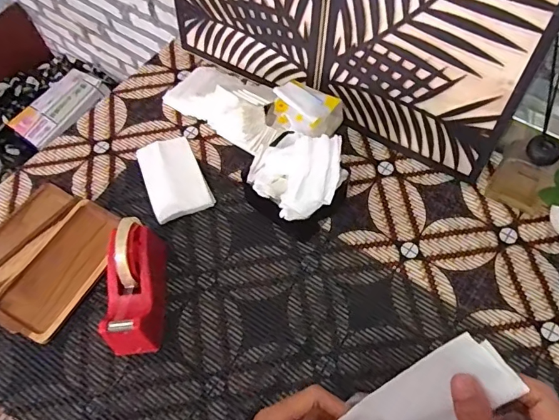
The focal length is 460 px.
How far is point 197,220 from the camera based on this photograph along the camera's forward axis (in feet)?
2.42

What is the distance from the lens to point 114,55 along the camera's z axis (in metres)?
1.59

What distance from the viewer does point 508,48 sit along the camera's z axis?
56.9 centimetres

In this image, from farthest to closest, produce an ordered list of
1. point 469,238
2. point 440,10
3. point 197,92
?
point 197,92, point 469,238, point 440,10

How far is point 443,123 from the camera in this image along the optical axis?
697 mm

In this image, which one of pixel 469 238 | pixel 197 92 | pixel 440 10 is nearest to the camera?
pixel 440 10

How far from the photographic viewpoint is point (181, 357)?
2.064 ft

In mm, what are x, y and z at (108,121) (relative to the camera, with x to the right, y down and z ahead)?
(-313, -163, 860)

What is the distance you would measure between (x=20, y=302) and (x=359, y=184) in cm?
53.2

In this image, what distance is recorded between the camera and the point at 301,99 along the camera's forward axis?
2.522 feet

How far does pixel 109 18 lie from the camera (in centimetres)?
140.1

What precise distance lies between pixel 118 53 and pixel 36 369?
1.20 metres

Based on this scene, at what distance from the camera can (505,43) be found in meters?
0.57

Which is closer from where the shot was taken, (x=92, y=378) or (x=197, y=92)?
(x=92, y=378)

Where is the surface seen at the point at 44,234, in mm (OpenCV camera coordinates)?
(-352, 37, 710)

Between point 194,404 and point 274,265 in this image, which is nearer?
point 194,404

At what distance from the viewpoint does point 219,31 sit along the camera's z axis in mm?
854

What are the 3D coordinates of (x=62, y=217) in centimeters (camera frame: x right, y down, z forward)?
(-33.2, 1.1, 72.3)

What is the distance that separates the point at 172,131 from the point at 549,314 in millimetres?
664

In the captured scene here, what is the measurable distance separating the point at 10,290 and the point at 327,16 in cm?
61.0

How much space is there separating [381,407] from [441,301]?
1.167 feet

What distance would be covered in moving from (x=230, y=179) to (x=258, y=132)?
9.1 cm

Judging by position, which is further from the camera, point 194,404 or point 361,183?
point 361,183
